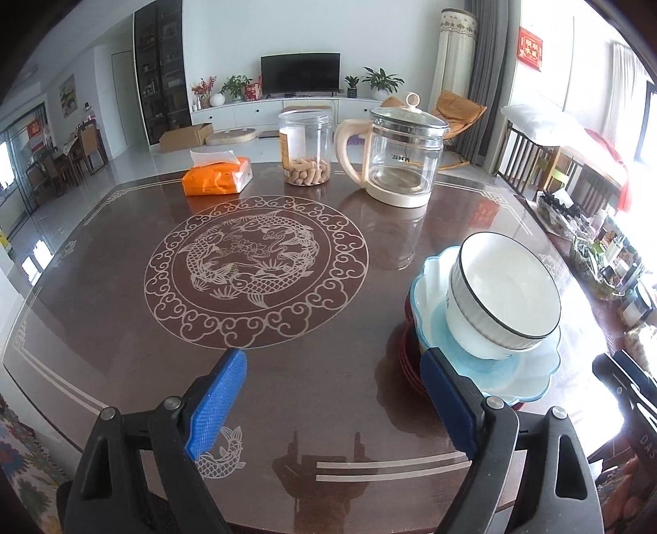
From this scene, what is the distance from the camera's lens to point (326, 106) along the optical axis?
222.9 cm

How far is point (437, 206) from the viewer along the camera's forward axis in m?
0.481

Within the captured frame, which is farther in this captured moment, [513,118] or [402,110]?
[513,118]

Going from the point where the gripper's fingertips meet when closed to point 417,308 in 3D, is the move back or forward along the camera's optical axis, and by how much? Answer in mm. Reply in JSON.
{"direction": "forward", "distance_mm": 67}

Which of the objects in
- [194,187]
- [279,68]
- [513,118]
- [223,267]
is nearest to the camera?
[223,267]

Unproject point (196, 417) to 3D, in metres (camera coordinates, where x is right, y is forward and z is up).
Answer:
(-0.044, 0.065, -0.044)

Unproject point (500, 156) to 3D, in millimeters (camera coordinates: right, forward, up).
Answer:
(1579, 1765, 1180)

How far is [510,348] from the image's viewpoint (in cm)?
15.4

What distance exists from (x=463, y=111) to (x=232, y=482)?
8.022ft

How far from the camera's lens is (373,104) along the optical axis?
2197mm

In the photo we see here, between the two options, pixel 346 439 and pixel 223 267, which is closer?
pixel 346 439

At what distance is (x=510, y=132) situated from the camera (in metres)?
1.551

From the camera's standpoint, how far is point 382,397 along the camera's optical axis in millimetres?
233

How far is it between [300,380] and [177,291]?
0.719 ft

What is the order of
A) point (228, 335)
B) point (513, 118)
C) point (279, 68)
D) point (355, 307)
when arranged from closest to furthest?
point (228, 335), point (355, 307), point (513, 118), point (279, 68)

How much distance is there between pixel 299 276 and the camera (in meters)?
0.338

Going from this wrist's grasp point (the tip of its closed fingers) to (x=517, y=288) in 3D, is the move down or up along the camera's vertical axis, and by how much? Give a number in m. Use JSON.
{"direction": "up", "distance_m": 0.029}

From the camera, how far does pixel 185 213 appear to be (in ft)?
1.461

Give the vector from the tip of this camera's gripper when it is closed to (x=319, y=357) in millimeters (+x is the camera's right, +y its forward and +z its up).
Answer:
(-14, 131, -46)

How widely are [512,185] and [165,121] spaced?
3.969 meters

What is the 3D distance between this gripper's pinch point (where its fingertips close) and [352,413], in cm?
13.2

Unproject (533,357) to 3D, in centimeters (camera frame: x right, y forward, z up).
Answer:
(20.1, 18.5, -7.5)

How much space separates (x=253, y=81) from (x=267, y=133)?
28.43 inches

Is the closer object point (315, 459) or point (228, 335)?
point (315, 459)

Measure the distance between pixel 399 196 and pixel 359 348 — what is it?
31.3 centimetres

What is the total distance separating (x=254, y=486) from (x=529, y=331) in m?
0.280

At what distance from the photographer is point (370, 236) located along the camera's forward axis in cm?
40.1
